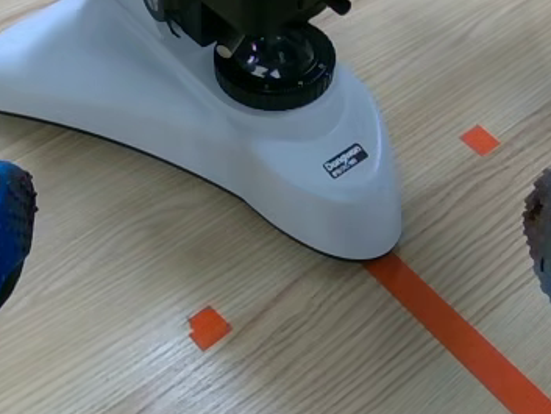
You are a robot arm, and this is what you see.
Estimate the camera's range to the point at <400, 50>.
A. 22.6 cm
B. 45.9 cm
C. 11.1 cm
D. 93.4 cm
B. 45.9 cm
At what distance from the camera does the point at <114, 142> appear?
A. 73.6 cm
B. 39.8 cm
B. 39.8 cm
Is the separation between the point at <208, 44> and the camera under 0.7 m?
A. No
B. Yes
B. Yes
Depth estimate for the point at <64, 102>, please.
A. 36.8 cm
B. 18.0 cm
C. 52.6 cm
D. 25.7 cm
A. 36.8 cm
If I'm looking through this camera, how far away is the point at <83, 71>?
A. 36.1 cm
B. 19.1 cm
A. 36.1 cm
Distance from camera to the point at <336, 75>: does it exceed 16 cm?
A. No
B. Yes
B. Yes
